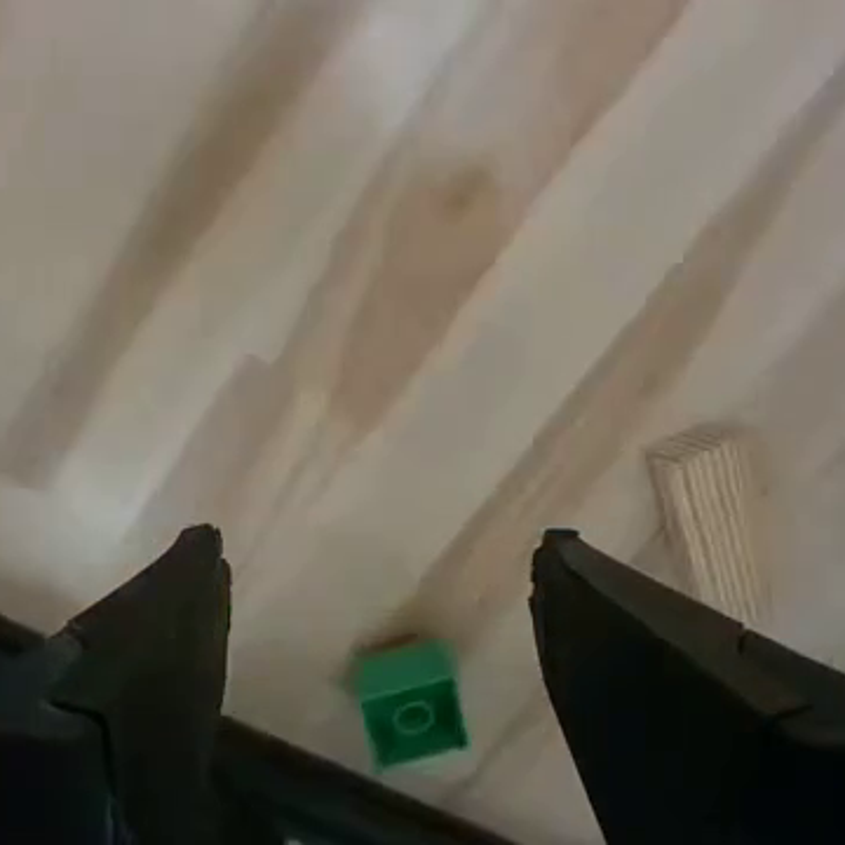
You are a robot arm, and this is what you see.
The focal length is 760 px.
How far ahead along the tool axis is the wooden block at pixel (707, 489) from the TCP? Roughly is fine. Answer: 12 cm.
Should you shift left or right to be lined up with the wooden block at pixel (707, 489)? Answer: Right.
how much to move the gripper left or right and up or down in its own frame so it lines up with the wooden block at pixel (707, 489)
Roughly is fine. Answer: Right 11 cm, down 4 cm.
